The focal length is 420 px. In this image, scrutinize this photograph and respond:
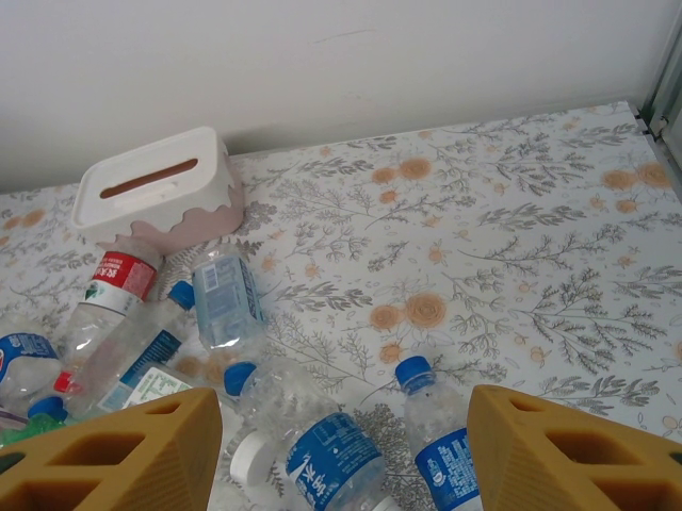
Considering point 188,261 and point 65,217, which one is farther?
point 65,217

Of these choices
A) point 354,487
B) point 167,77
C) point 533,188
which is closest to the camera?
point 354,487

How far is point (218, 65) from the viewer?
56.7cm

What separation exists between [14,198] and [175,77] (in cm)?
39.5

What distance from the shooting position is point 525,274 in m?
0.413

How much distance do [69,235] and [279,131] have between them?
1.158 ft

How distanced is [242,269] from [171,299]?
3.52 inches

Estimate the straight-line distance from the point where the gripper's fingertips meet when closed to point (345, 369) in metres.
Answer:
0.315

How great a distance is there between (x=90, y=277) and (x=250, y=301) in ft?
0.913

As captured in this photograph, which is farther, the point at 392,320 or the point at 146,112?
the point at 146,112

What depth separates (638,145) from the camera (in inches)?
18.54

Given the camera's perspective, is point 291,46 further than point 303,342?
Yes

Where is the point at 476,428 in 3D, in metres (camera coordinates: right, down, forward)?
(0.029, 0.038, 0.090)

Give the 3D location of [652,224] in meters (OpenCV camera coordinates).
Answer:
(0.307, -0.030, 0.411)

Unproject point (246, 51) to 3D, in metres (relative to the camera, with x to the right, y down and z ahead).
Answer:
(-0.126, -0.267, 0.549)

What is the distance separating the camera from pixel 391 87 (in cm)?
57.7

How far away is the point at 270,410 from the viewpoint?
0.349 meters

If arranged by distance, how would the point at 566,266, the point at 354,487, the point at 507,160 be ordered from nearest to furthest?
the point at 354,487 < the point at 566,266 < the point at 507,160

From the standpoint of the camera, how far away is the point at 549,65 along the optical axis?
535 millimetres

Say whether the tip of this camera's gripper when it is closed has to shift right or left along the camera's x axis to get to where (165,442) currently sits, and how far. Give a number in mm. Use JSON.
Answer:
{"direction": "left", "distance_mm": 29}

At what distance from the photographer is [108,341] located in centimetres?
42.5

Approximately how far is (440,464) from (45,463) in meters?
0.274

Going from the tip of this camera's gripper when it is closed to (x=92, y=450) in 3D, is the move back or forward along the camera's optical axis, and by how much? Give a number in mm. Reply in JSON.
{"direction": "back", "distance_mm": 22}

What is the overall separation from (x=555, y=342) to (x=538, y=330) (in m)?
0.017

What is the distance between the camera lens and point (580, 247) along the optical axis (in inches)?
16.32

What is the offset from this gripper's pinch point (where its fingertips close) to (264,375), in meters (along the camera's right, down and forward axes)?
(-0.066, 0.067, 0.259)

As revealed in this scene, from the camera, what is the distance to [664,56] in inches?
19.69
